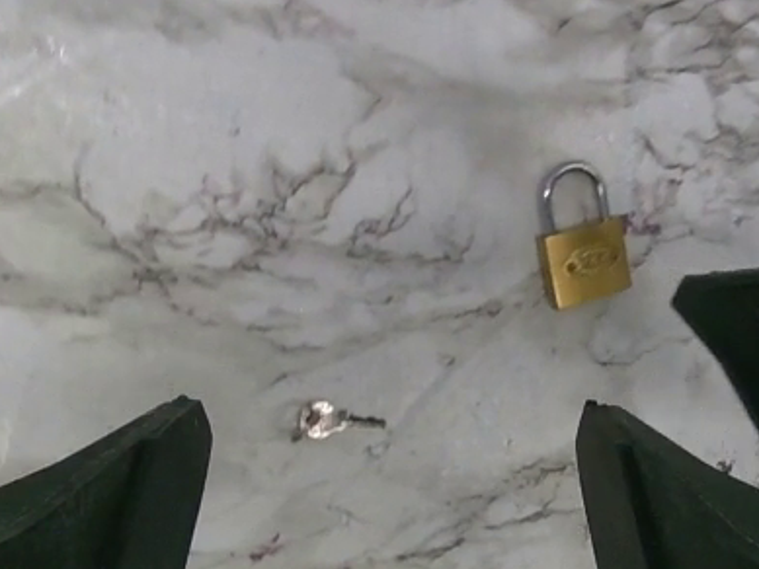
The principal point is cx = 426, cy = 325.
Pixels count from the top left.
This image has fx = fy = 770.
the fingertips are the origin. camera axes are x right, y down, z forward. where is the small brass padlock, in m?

[0.072, -0.042, 0.164]

